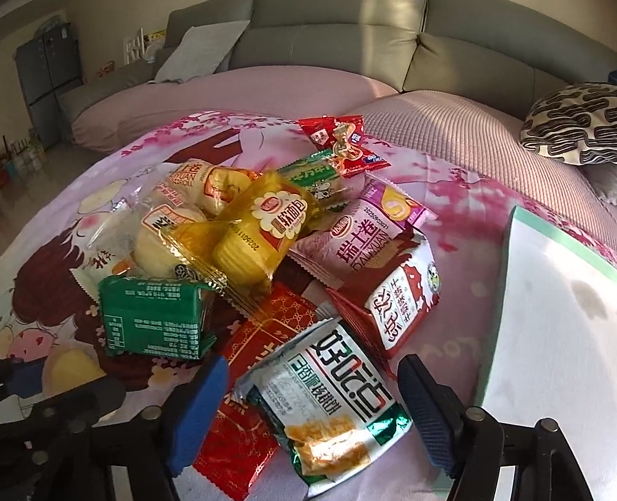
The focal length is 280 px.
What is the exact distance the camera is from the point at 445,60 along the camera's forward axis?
64.9 centimetres

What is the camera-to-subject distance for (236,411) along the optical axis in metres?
0.116

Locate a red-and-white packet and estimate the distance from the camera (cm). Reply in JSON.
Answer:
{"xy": [396, 305], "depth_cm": 13.3}

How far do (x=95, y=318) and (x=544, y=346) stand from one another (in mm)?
323

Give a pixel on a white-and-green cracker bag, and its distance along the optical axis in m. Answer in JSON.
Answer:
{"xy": [332, 410], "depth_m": 0.098}

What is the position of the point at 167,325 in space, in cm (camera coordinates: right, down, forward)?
(-7.4, 3.8, 13.1)

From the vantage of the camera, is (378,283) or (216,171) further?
(216,171)

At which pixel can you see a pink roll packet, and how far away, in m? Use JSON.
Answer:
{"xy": [360, 237], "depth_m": 0.168}

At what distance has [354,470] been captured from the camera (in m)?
0.086

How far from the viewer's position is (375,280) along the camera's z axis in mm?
133

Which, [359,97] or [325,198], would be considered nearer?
[325,198]

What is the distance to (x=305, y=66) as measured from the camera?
0.839 m

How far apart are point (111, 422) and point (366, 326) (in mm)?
153

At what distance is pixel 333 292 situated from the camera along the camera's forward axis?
127 millimetres

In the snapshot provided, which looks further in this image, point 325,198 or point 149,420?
point 325,198

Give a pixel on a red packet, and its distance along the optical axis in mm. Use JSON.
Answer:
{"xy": [239, 440], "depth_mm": 107}

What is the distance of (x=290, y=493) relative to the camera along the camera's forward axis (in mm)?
93

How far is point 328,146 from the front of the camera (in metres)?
0.275

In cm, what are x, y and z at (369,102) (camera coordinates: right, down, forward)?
(15.2, -38.4, 64.1)

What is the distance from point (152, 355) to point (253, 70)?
0.991 meters

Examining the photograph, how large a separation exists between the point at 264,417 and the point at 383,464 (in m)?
0.062
